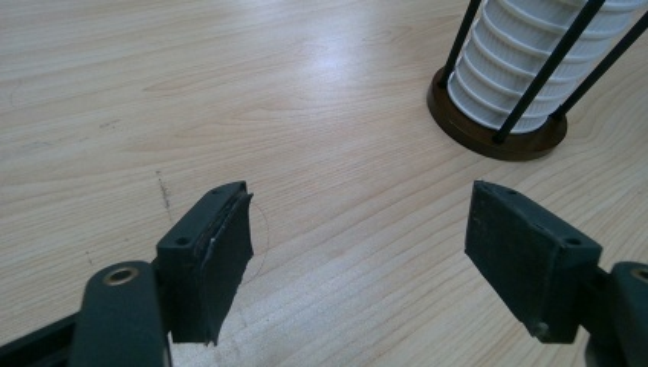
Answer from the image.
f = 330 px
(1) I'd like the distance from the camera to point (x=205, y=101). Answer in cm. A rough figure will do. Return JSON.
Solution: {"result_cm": 24}
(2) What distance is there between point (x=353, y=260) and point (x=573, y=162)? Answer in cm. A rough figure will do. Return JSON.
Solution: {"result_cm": 19}
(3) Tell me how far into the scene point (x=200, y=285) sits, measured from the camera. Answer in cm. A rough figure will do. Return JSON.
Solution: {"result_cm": 7}
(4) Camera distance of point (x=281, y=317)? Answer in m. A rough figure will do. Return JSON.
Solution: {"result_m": 0.16}
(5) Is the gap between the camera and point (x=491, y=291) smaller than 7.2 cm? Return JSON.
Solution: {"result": false}
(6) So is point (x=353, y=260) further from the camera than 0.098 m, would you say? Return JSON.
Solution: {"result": true}
